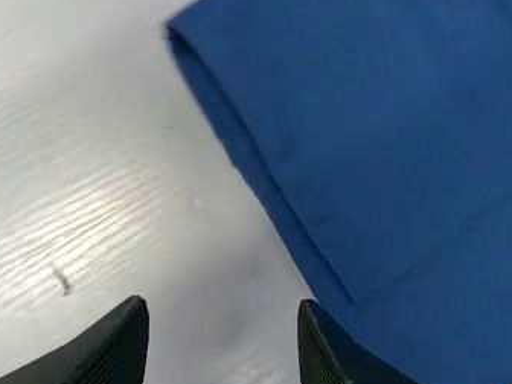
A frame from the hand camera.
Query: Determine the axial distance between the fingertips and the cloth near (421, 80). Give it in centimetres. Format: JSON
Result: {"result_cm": 14.0}
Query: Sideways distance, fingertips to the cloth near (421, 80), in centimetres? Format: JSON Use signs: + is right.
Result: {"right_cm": 8.2}
